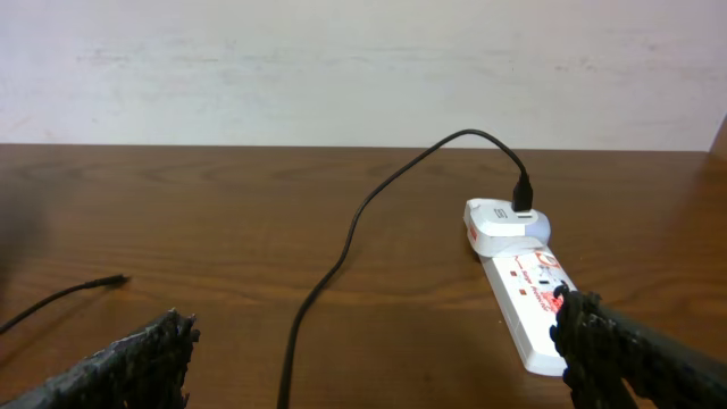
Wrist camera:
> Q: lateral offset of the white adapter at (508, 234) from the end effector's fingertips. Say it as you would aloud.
right thirteen centimetres
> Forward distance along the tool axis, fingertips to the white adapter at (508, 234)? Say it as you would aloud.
twenty-one centimetres
